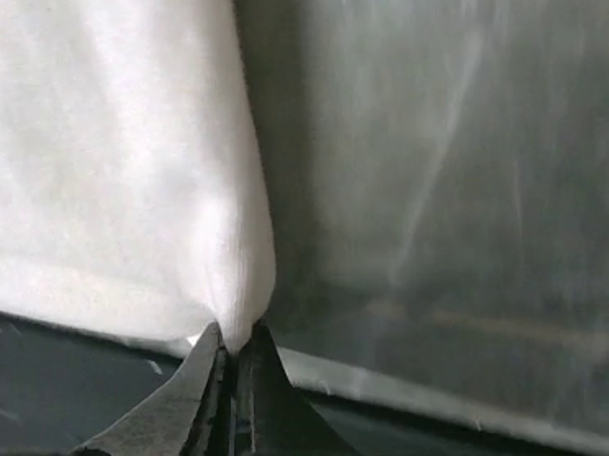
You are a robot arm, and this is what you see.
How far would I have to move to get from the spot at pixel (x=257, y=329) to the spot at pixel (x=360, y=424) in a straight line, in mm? About 40mm.
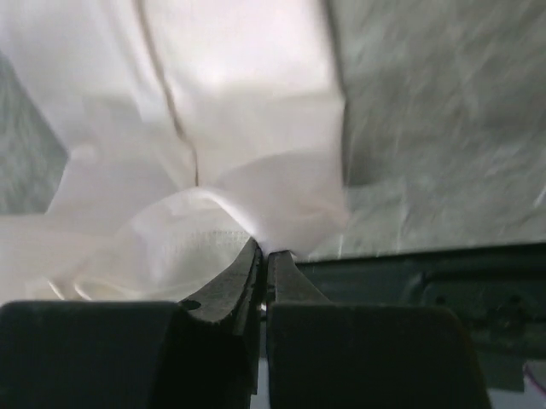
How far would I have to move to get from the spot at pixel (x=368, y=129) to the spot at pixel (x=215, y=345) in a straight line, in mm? About 156mm.
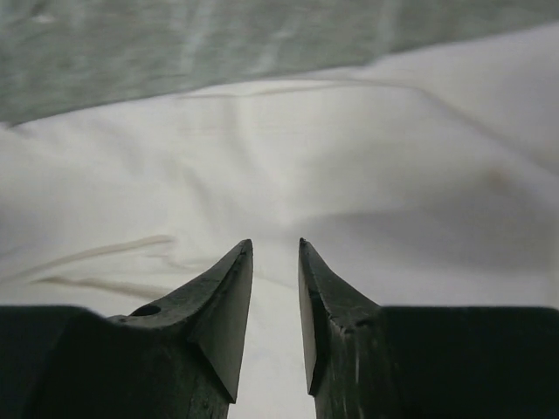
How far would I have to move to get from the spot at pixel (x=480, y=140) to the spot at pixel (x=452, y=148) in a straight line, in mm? About 13mm.
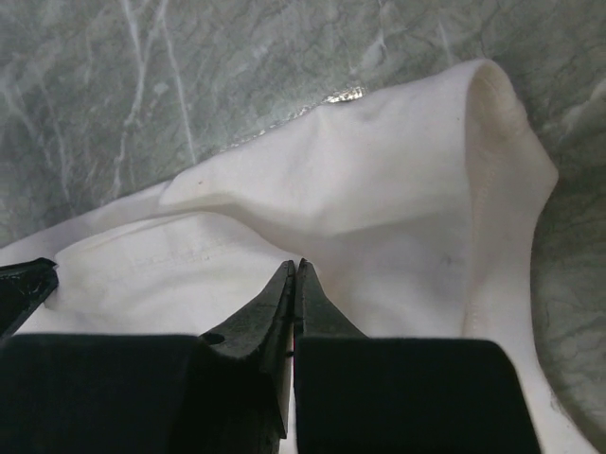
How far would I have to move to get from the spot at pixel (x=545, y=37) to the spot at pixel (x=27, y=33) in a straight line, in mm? About 252mm.
